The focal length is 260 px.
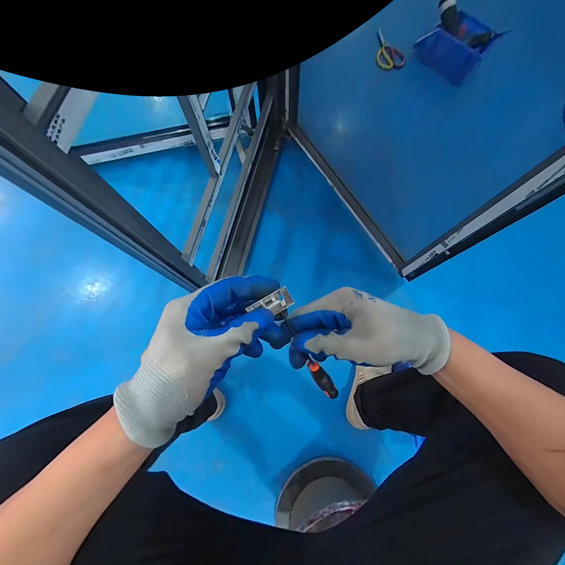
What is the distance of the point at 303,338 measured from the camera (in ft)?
0.882

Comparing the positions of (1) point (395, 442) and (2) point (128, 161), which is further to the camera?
(2) point (128, 161)

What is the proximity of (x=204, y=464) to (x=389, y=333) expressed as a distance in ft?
2.145

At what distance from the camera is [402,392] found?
1.618ft

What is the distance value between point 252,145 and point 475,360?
0.710 meters

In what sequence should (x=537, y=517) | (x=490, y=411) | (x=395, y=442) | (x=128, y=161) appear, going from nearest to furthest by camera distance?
(x=490, y=411) → (x=537, y=517) → (x=395, y=442) → (x=128, y=161)

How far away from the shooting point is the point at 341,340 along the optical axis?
242mm

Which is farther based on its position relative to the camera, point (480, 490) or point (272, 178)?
point (272, 178)

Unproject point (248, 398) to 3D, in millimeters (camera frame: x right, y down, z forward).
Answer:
(-97, 328, 730)

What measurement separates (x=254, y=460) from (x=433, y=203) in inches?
46.28

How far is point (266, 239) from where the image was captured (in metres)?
0.821

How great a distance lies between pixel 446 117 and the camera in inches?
41.77

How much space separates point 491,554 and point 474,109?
133.7 centimetres

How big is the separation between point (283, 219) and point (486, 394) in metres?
0.703

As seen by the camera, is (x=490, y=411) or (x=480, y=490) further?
(x=480, y=490)

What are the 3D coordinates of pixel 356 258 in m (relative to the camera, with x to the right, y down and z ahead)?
(0.233, -0.077, 0.818)

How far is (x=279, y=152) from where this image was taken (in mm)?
894

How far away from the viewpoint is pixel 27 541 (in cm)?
17.2

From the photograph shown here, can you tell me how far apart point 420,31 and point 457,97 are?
27.4 centimetres

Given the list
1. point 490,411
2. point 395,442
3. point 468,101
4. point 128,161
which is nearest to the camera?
point 490,411

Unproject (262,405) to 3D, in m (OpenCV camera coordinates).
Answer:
(-0.057, 0.345, 0.728)

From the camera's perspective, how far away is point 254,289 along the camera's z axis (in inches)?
9.66

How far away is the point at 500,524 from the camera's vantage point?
27.3 cm
